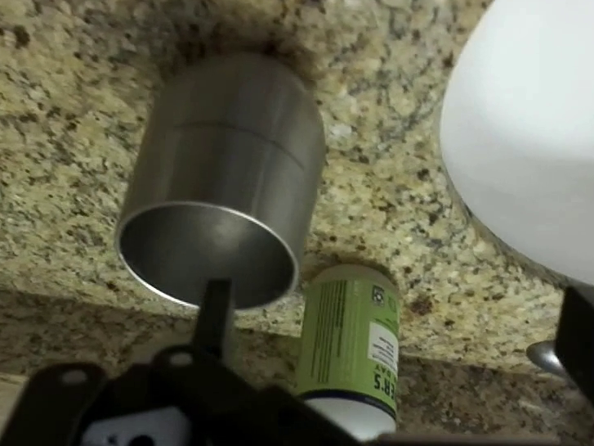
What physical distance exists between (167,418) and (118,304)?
1.469ft

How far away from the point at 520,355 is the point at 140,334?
32.3cm

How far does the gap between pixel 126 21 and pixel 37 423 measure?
25.4cm

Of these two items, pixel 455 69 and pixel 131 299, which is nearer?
pixel 455 69

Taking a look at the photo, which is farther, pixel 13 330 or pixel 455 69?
pixel 13 330

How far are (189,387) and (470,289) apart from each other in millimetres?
358

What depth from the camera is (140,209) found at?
0.786 feet

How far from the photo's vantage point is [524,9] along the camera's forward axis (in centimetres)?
27.3

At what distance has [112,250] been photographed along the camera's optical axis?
46.9 centimetres

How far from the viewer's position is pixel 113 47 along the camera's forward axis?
1.046 ft

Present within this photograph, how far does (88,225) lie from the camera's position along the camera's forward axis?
1.465 ft

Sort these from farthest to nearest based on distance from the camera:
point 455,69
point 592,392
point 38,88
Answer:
point 38,88 → point 455,69 → point 592,392

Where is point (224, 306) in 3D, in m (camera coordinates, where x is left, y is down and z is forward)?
(0.017, 0.019, 0.138)

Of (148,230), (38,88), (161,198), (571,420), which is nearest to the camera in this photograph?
(161,198)

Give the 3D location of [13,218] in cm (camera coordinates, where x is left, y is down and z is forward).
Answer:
(21.7, -0.3, 45.6)

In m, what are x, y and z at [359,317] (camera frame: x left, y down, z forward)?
(-0.042, 0.063, 0.398)

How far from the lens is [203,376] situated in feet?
0.358

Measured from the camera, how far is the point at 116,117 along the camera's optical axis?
35.7 centimetres

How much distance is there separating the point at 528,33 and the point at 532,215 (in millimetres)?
145

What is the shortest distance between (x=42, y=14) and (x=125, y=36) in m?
0.043

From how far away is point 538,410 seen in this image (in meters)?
0.494

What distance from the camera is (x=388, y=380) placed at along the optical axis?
382mm
